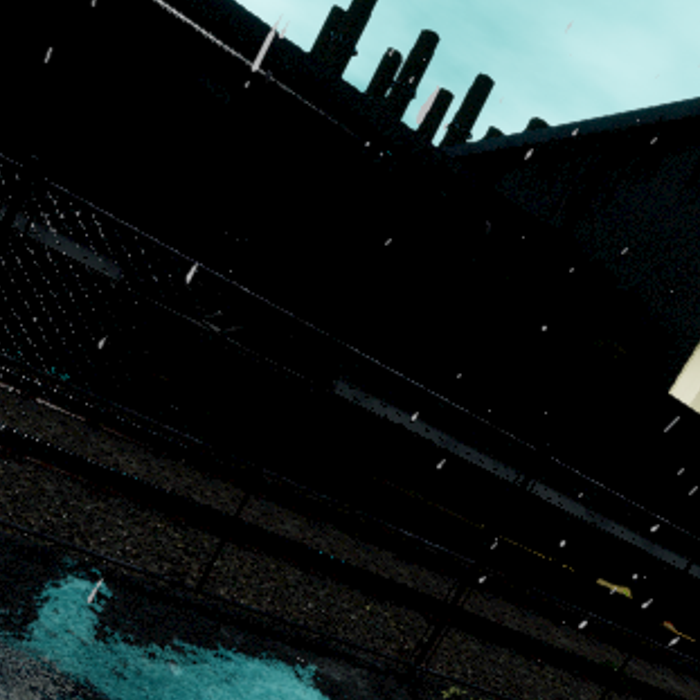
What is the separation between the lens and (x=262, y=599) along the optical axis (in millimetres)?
5536

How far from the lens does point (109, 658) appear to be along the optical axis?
3.73 meters

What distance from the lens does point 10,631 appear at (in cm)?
351

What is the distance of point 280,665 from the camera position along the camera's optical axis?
4.75 meters

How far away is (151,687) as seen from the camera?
3673 millimetres

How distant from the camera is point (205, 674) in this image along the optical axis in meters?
4.11

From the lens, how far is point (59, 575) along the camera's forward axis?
4394 mm

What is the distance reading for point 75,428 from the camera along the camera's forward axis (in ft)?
24.1

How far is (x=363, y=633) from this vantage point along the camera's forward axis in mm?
5960

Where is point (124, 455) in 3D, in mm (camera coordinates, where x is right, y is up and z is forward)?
(-2387, -1166, 7330)
